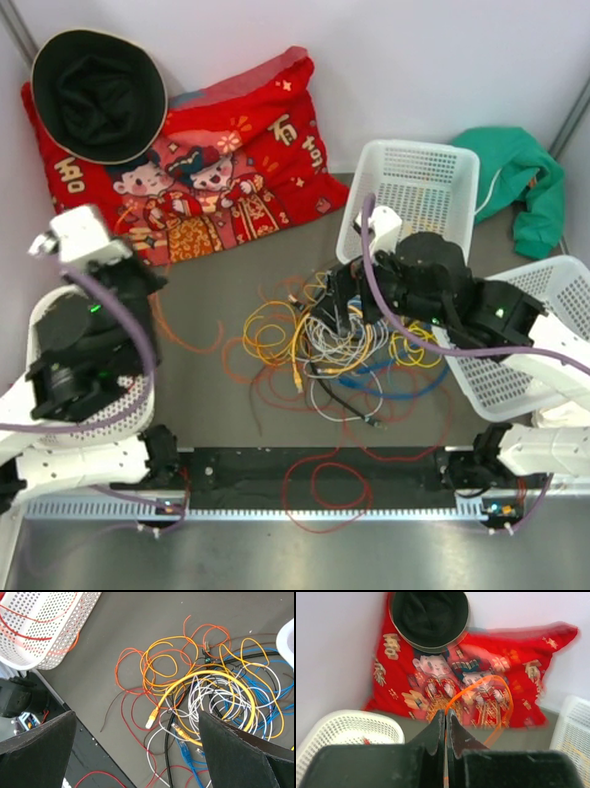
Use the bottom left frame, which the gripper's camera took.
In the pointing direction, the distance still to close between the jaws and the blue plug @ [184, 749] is 9 cm.
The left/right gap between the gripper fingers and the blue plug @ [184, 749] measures 9 cm to the right.
